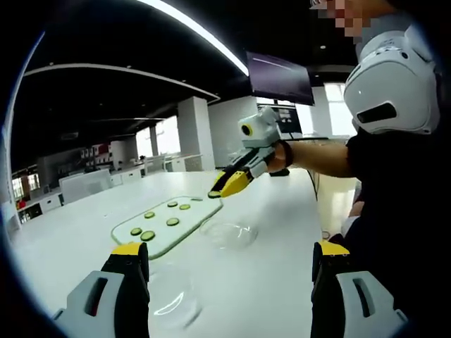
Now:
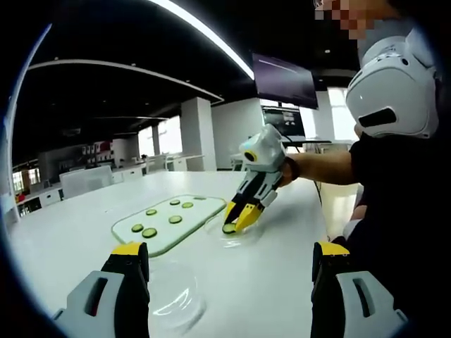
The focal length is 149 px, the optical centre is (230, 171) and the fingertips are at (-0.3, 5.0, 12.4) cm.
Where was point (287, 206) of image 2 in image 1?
[284, 204]
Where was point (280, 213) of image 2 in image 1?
[277, 211]
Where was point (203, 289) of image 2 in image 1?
[199, 290]
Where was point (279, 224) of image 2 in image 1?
[276, 224]
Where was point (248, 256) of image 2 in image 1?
[245, 258]
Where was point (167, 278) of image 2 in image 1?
[164, 280]
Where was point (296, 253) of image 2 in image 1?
[292, 253]
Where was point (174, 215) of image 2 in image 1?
[171, 217]
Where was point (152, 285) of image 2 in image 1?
[152, 286]
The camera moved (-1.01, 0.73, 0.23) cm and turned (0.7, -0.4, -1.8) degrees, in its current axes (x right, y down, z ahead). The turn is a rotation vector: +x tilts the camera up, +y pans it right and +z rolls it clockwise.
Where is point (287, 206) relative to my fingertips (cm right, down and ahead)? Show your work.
Match in image 1: (284, 204)
Lens distortion: small
Without the rotation = (284, 204) rotated by (-0.7, 0.4, 1.8) degrees = (284, 208)
Disparity in x = 284 - 287 = -3 px, too small to triangulate
Estimated depth ~ 34.7 cm
Right of the camera ~ 14.2 cm
Down from the camera ~ 8.7 cm
Offset = (right, down, depth) - fingertips = (14.2, 8.7, 34.7) - (-0.3, 5.0, 12.4) = (14.5, 3.7, 22.3) cm
Is that point where the fingertips would close? no
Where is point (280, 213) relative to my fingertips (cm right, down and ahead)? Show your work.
Match in image 1: (277, 211)
Lens distortion: small
Without the rotation = (277, 211) rotated by (-0.7, 0.4, 1.8) degrees = (277, 215)
Disparity in x = 277 - 280 = -3 px, too small to triangulate
Estimated depth ~ 32.1 cm
Right of the camera ~ 11.4 cm
Down from the camera ~ 9.5 cm
Offset = (right, down, depth) - fingertips = (11.4, 9.5, 32.1) - (-0.3, 5.0, 12.4) = (11.7, 4.5, 19.7) cm
Is that point where the fingertips would close? no
